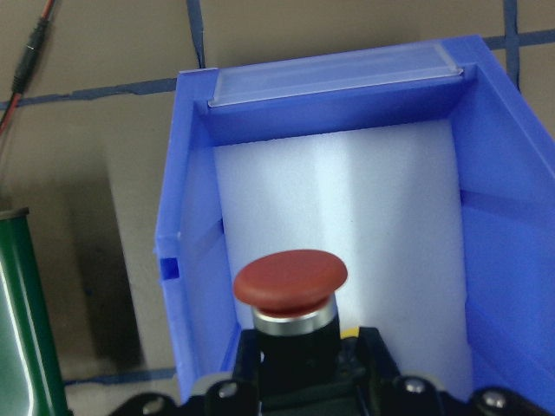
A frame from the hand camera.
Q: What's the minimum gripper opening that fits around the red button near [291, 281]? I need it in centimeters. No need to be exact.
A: ~4 centimeters
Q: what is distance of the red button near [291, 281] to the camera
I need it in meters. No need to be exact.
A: ~0.14 meters
